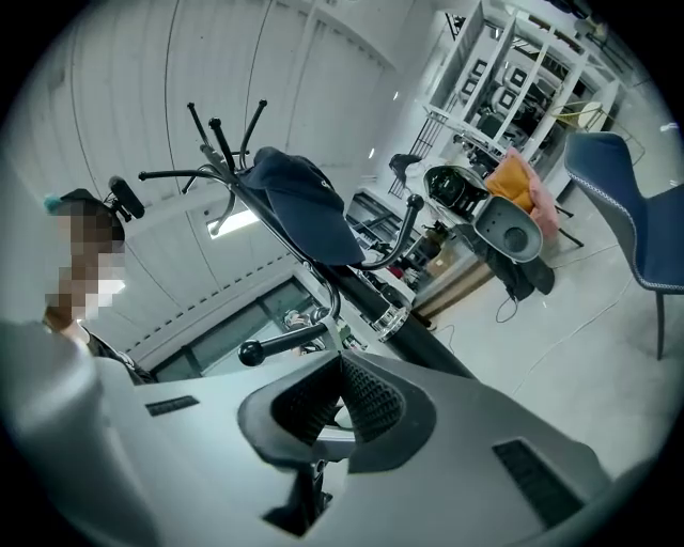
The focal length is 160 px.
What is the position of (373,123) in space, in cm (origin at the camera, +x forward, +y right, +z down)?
(221.6, 57.2, -260.8)

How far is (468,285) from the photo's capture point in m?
1.904

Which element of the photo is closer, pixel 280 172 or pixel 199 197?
pixel 280 172

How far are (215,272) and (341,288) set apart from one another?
269.5cm

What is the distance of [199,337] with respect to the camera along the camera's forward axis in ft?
7.422

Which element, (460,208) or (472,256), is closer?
(460,208)

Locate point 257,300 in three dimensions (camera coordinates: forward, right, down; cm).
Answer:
(304.0, -170.4, 59.2)

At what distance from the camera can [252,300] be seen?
2972 mm

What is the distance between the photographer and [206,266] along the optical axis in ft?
6.214

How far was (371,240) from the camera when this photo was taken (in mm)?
4937

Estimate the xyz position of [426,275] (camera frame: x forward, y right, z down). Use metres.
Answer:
(3.101, 1.773, 0.071)

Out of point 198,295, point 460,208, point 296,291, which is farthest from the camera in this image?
point 296,291

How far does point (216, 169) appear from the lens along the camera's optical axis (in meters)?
0.273

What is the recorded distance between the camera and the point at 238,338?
254.4cm

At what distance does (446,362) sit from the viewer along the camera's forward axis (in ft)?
0.518

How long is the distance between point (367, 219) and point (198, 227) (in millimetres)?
4902

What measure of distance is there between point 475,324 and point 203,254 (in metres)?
3.389

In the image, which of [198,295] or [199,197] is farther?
[198,295]

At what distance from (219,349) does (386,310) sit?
131.50 inches

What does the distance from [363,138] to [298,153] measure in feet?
4.556

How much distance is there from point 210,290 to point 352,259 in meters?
2.967

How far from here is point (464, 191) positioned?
2.687ft

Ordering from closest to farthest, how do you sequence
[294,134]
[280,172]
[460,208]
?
[280,172] < [460,208] < [294,134]
